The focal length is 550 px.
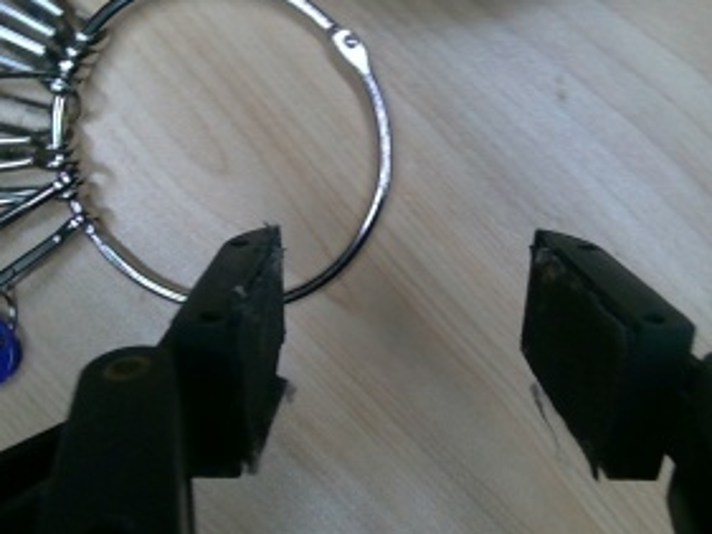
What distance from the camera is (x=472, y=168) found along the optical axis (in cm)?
15.1

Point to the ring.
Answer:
(376, 112)

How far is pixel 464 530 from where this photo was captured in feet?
0.539

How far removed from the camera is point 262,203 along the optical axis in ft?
0.491

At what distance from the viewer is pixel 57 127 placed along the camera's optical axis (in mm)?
140

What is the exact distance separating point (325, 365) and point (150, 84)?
0.089 m

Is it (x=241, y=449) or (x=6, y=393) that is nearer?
(x=241, y=449)

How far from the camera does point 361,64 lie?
0.145 m

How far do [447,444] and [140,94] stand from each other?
0.129m

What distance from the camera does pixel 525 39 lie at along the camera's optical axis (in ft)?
0.480

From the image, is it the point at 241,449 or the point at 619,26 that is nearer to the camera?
the point at 241,449

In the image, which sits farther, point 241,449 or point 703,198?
point 703,198

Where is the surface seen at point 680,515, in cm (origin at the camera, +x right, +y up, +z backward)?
(4.0, -3.1, -6.8)

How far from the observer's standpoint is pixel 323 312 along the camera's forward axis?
0.506 ft

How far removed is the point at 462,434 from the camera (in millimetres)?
161

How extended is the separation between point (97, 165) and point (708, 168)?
169 mm

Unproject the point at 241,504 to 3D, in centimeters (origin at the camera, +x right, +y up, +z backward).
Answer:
(-3.3, -6.8, -16.0)

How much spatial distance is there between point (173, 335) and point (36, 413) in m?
0.107
